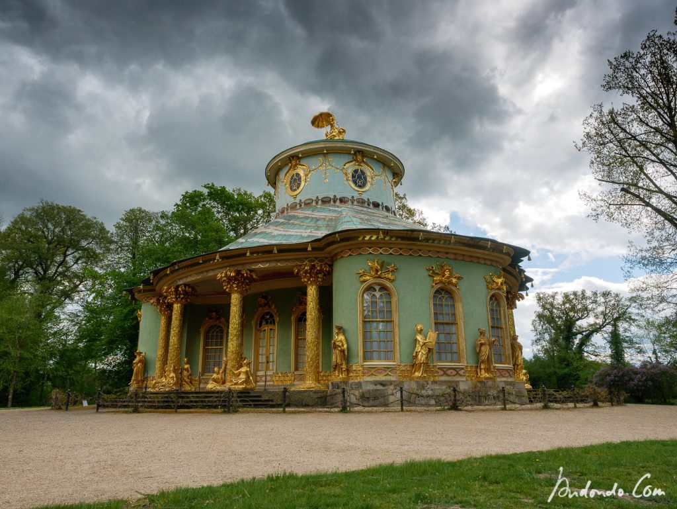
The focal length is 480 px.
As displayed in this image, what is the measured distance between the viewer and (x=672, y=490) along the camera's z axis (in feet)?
14.0

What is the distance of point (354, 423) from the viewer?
10117 millimetres

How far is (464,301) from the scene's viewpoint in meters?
16.0

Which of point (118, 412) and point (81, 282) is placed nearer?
point (118, 412)

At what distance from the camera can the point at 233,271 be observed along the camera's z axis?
17.2 meters

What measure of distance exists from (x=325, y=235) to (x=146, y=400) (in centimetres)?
815

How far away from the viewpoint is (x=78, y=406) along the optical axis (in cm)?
2216

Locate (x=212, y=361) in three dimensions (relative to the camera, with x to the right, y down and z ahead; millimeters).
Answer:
(-5543, 4685, 20984)

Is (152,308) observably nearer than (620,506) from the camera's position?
No

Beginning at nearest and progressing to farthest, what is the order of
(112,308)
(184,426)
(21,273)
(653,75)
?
(184,426)
(653,75)
(112,308)
(21,273)

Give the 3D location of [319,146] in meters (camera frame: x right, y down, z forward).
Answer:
(-0.89, -5.12, 22.64)

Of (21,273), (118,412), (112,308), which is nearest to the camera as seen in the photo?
(118,412)

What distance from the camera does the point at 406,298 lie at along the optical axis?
604 inches

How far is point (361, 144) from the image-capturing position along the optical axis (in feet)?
75.0

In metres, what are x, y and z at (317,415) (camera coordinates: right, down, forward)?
(-0.55, 4.10, 12.16)

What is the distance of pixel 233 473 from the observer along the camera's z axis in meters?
5.22

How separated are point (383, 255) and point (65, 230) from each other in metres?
26.2

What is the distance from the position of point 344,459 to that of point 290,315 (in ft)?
43.6

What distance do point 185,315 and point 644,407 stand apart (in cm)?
1836

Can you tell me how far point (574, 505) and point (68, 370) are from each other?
32329 mm

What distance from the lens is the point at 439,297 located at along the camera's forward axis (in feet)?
52.0

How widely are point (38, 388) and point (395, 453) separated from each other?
32711 mm

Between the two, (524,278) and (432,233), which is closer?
(432,233)
